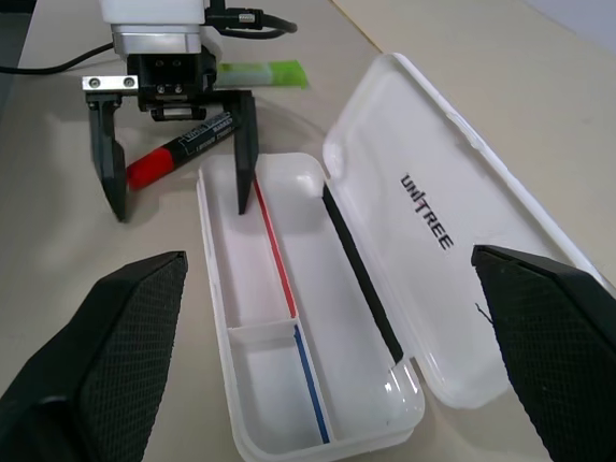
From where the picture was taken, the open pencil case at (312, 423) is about 20.0 centimeters away.
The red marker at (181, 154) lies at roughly 30.0 centimeters from the camera.
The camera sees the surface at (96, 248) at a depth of 24.7 centimeters.
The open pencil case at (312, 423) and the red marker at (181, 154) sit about 20.0 centimeters from each other.
